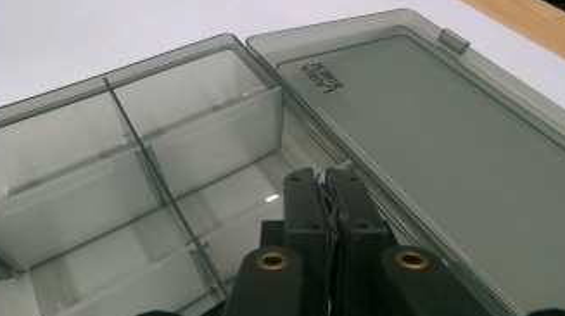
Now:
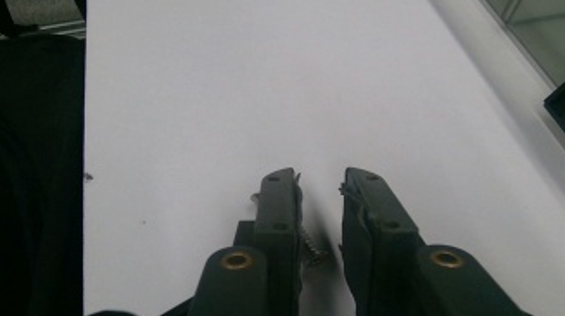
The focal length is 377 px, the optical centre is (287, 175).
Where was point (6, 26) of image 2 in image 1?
out of view
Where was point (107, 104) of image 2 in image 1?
out of view
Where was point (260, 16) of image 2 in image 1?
out of view
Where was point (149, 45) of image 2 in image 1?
out of view
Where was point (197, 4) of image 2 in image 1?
out of view
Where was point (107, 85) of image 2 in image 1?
out of view
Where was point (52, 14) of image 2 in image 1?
out of view
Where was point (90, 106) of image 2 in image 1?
out of view
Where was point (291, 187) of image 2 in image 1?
on the gripper
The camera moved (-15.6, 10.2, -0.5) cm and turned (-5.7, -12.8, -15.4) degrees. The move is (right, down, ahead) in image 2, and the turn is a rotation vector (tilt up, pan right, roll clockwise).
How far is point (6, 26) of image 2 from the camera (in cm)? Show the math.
Match in image 1: out of view, so can't triangulate
Depth by eye ≈ 33.6 cm
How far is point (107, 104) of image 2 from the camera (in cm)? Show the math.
Match in image 1: out of view, so can't triangulate
Depth by eye ≈ 14.2 cm
